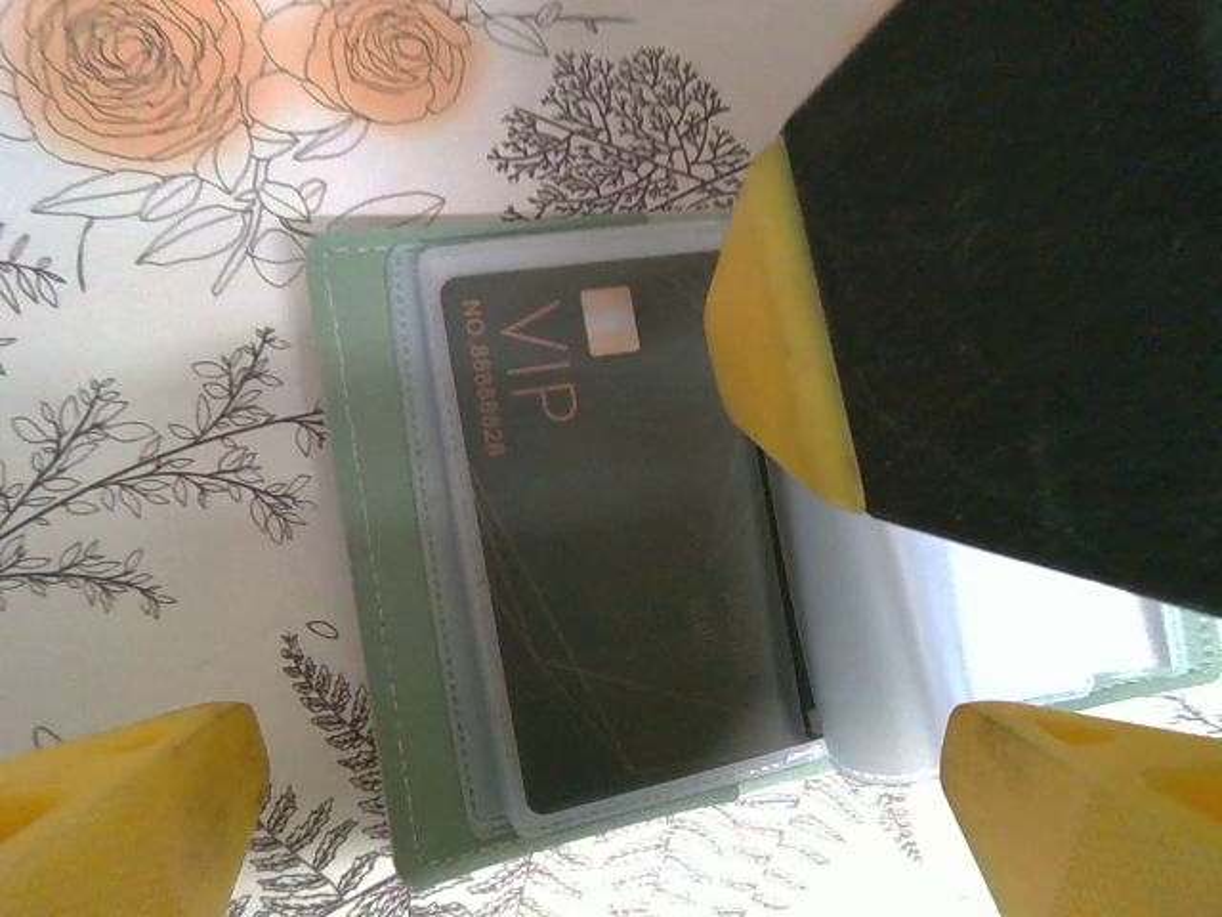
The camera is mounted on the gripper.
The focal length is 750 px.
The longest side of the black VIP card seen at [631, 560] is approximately 0.09 metres.
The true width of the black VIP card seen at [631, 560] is 0.05 metres.
